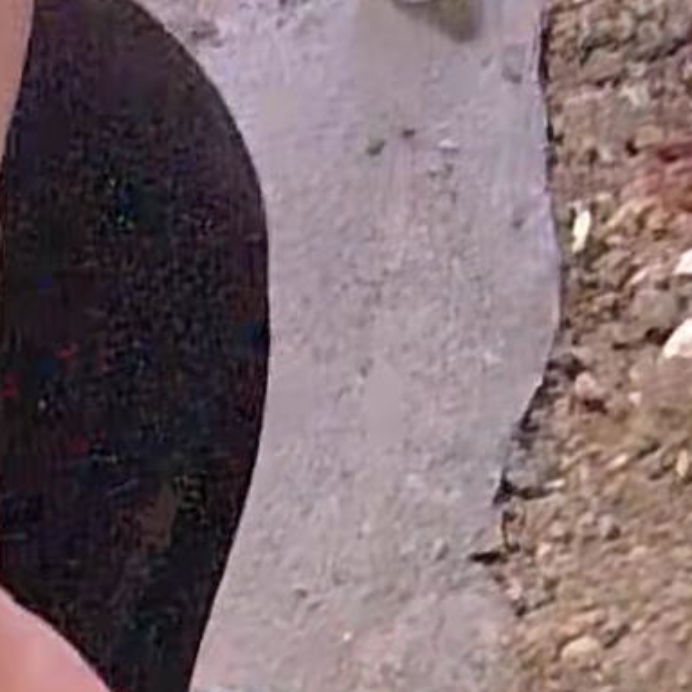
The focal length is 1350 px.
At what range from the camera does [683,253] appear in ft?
3.219

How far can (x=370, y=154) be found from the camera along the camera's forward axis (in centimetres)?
97.5

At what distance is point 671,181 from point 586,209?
0.081 meters

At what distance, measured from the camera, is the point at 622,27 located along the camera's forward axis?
3.499 ft

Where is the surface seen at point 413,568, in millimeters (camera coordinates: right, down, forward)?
(40, 132, 806)

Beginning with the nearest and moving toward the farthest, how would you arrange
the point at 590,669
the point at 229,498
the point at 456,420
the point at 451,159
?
1. the point at 229,498
2. the point at 590,669
3. the point at 456,420
4. the point at 451,159

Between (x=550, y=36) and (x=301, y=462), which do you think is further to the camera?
(x=550, y=36)

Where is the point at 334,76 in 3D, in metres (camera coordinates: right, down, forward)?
(-0.009, -0.199, 0.999)

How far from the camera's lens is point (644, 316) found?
947mm

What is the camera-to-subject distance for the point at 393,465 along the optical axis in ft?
2.769

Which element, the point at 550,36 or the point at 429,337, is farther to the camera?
the point at 550,36

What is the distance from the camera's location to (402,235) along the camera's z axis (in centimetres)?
94.6

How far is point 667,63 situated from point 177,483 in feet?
2.502

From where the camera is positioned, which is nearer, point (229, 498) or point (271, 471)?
point (229, 498)

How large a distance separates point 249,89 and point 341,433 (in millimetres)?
283

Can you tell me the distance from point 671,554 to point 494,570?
0.109 metres

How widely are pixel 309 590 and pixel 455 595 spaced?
0.086 metres

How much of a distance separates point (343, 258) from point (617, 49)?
0.298 metres

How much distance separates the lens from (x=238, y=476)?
40.6 centimetres

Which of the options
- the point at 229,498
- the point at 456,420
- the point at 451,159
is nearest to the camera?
the point at 229,498

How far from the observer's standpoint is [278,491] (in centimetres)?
81.8

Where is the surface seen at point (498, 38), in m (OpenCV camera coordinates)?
(0.114, -0.231, 1.022)

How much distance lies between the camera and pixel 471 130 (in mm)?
978
